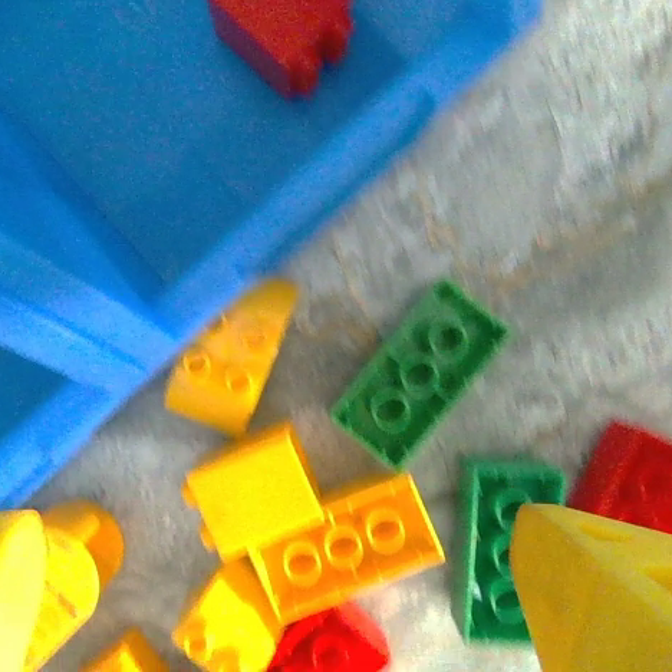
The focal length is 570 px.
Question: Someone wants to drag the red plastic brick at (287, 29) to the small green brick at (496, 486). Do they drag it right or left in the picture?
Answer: right

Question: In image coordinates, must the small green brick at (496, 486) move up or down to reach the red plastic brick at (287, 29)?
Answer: up

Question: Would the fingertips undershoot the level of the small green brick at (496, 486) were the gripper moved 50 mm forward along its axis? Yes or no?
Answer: Yes.

